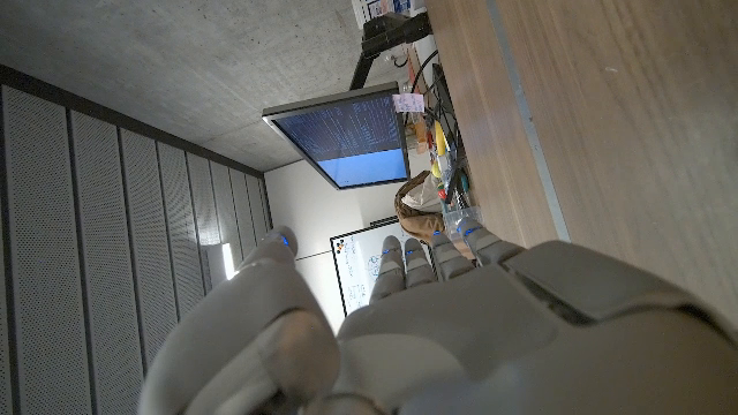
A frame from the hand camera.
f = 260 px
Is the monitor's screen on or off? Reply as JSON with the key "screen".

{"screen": "on"}

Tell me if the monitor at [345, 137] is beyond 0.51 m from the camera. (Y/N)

Y

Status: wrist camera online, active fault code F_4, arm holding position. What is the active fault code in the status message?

F_4

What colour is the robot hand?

Grey with blue details

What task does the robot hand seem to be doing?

Reaching towards items on a table

